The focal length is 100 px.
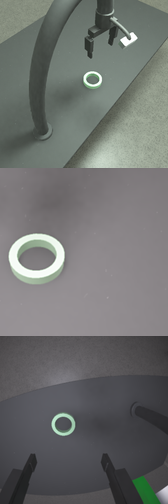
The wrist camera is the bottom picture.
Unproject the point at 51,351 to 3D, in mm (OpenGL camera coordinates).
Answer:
(-355, 807, -906)

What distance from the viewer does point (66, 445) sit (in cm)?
47.8

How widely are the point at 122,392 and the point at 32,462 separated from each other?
1.479 ft

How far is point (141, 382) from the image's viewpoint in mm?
431

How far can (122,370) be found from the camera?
108.6 centimetres

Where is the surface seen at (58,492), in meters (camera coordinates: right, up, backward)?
(-0.182, -0.580, -0.612)

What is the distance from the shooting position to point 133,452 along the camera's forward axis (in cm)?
56.5

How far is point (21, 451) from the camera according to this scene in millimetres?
459

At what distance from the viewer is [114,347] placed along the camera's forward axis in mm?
981

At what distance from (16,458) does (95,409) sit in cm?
55.3

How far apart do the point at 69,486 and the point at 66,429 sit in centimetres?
46.2

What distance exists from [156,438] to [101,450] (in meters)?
0.429

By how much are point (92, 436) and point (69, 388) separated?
0.817ft

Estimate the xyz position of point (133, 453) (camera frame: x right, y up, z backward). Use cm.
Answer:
(33.2, -21.5, -56.6)

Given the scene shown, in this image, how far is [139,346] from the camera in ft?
3.273

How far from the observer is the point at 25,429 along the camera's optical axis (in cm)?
42.3

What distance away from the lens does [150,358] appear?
3.517 ft

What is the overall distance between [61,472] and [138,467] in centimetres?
58.4
